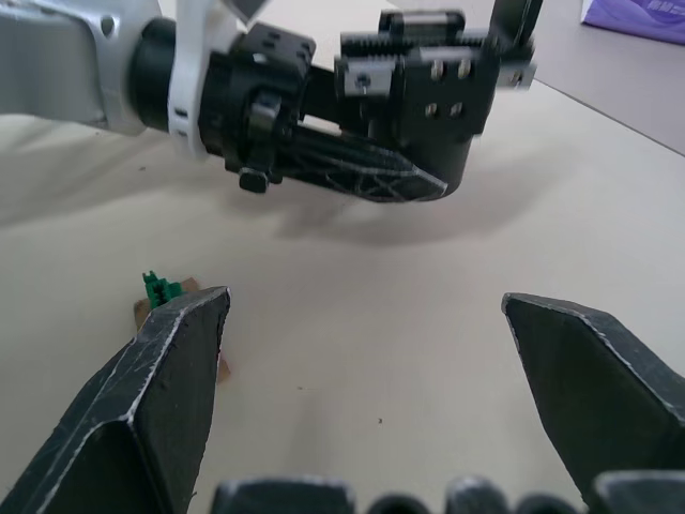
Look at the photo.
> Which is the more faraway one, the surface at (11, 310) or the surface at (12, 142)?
the surface at (12, 142)
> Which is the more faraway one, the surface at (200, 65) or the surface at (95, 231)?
the surface at (95, 231)
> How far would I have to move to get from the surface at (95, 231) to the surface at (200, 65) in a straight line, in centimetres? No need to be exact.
approximately 9 cm
